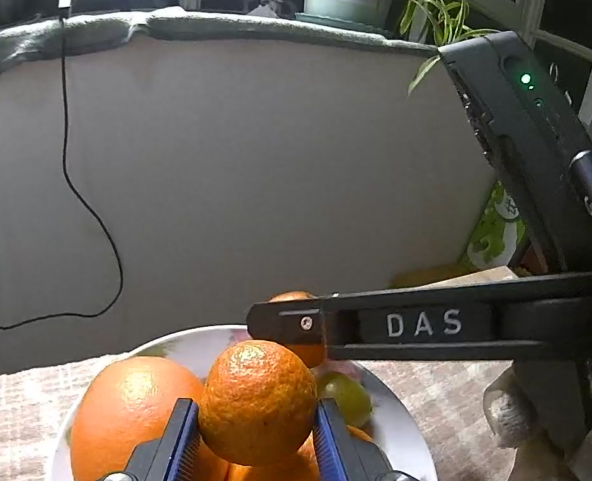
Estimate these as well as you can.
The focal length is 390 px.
So is the white wall at 233,175 further from the camera than 0.3 m, would you say? Reply YES or NO.
Answer:
YES
Depth estimate for the green fruit at 349,398, please. Answer in a sentence.
Answer:
The distance between the lens and the green fruit at 349,398 is 0.170 m.
Estimate the camera's range to the small mandarin at 258,401. Answer in a sentence.
Answer:
The small mandarin at 258,401 lies at roughly 0.096 m from the camera.
What distance is there between the point at 466,182 and the small mandarin at 258,401? Answer in a sentence.
Answer:
The distance from the point at 466,182 to the small mandarin at 258,401 is 0.751 m.
I need to know: is the point at 299,312 over 0.3 m from the camera? Reply YES or NO.
Answer:
NO
Measure the straight-line distance from the white wall at 233,175 to the green fruit at 349,398. Answer in a sentence.
Answer:
distance from the white wall at 233,175 to the green fruit at 349,398 is roughly 0.375 m
Estimate depth: the point at 101,131. Answer in a sentence.
Answer:
Measured from the camera, the point at 101,131 is 0.378 m away.
